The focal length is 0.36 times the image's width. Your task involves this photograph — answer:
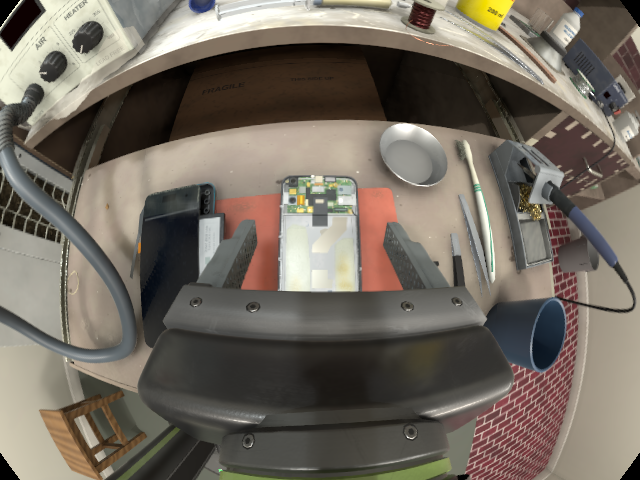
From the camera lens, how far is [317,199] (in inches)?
8.35

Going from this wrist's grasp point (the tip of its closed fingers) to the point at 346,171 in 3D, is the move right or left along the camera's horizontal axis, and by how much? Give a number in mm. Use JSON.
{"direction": "right", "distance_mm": 26}

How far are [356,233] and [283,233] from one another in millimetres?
66

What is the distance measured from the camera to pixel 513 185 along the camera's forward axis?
210 mm

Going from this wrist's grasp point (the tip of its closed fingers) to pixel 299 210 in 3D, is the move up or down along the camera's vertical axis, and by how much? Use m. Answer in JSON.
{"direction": "up", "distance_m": 0.022}

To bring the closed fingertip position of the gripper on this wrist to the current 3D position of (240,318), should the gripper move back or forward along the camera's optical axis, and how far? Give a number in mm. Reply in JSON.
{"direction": "back", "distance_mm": 99}

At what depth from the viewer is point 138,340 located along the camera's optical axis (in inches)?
7.14

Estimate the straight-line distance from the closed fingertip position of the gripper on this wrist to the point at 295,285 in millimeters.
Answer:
60

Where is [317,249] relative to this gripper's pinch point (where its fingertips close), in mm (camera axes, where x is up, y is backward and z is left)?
(-14, -41, 3)

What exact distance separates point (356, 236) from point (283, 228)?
0.067 m

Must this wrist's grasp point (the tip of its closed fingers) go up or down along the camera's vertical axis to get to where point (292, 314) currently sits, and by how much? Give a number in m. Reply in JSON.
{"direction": "down", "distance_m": 0.028}

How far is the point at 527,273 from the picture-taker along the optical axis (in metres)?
0.212

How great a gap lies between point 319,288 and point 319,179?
102 millimetres

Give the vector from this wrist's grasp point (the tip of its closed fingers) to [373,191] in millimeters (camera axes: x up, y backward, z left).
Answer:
(43, -59, -52)

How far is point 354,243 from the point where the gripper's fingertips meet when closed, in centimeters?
5.4

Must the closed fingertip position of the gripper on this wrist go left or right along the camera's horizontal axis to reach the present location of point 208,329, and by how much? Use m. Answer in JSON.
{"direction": "left", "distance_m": 0.034}

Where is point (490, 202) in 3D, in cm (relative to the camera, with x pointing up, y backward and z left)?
(4.6, -23.0, -21.1)

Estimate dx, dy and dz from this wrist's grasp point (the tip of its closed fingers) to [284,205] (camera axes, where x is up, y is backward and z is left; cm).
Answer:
(2.7, -4.9, 3.4)

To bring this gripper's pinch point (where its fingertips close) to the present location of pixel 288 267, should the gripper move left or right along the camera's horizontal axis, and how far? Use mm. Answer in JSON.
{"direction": "left", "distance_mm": 29}

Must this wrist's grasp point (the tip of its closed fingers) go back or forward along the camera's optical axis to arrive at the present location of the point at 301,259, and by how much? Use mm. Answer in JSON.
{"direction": "forward", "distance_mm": 39}
